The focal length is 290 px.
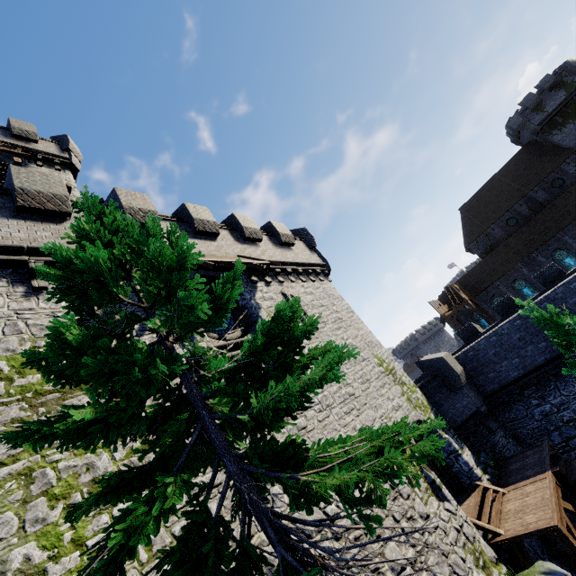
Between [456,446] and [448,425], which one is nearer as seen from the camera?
[456,446]

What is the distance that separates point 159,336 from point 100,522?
3.86 m

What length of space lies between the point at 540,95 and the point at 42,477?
54.0 m

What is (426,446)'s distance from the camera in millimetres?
2752

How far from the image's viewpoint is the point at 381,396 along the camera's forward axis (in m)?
13.4

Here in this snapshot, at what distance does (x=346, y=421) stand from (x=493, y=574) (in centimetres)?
608

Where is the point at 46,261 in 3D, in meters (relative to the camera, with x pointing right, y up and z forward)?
(-6.86, 0.75, 8.18)

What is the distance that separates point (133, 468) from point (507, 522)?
13499mm

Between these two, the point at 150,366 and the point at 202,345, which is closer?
the point at 150,366

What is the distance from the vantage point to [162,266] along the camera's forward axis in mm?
3992

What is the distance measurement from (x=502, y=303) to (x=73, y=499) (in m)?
23.7

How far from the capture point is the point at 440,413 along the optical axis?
15.6 m

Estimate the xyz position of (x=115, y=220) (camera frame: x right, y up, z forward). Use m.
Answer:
(-3.55, 1.38, 5.93)

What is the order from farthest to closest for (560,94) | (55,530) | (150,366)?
(560,94)
(55,530)
(150,366)

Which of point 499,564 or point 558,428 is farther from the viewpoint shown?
point 558,428

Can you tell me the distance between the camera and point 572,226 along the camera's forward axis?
32.3 metres

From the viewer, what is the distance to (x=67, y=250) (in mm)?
4418

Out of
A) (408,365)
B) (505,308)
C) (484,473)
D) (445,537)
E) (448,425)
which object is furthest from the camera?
(408,365)

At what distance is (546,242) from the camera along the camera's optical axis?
33.8 m

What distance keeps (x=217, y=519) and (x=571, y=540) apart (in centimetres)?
1200

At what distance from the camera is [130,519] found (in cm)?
349

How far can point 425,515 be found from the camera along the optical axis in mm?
9445

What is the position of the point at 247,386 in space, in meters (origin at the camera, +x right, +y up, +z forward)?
(-0.64, -1.53, 4.47)
